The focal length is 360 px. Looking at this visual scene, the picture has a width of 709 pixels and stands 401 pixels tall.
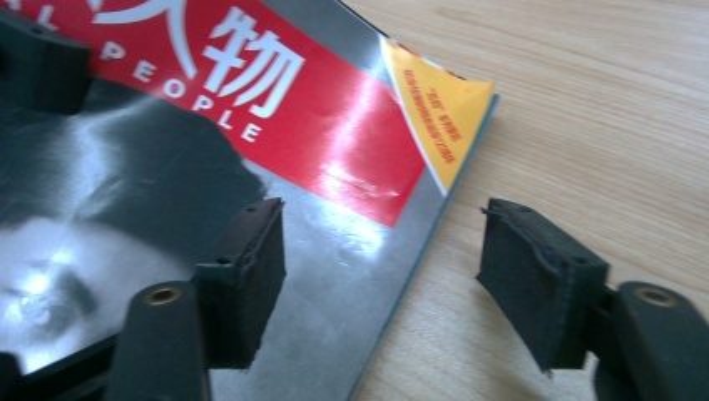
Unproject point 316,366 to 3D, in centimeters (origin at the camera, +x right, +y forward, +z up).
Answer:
(-1.1, 10.8, -5.0)

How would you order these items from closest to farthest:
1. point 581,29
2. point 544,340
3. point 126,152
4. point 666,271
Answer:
point 544,340 → point 666,271 → point 126,152 → point 581,29

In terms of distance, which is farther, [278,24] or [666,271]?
[278,24]

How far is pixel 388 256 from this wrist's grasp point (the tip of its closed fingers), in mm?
16

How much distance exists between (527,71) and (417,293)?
0.108 metres

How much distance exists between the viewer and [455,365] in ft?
0.341

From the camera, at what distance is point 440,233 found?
12.4cm

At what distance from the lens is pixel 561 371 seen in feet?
0.324

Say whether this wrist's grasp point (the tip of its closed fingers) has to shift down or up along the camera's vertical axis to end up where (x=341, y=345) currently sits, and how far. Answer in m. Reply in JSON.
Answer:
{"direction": "down", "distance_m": 0.038}

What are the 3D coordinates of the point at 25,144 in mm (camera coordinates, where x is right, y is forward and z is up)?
(-122, 135, 21)

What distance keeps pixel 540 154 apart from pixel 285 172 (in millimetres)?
95

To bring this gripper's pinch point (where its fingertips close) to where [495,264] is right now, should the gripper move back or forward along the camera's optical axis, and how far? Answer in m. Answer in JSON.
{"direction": "back", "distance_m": 0.026}

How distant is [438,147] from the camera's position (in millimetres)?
131

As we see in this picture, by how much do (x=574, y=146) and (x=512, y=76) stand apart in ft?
0.136

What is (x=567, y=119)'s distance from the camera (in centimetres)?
14.0

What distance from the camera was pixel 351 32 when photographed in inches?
5.65

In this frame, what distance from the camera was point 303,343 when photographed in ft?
0.366

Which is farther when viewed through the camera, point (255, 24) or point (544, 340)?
point (255, 24)

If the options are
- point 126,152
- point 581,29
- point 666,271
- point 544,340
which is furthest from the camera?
point 581,29

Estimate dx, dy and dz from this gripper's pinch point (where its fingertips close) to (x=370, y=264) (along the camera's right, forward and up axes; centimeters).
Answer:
(-0.3, 0.9, -1.5)

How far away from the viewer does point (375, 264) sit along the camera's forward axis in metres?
0.121

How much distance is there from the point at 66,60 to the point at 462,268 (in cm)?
15.9

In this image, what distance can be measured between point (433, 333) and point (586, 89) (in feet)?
0.381

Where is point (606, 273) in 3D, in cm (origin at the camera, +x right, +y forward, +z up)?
(4.3, 6.2, -1.3)

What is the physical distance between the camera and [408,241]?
4.85 inches

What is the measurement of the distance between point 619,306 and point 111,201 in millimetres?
153
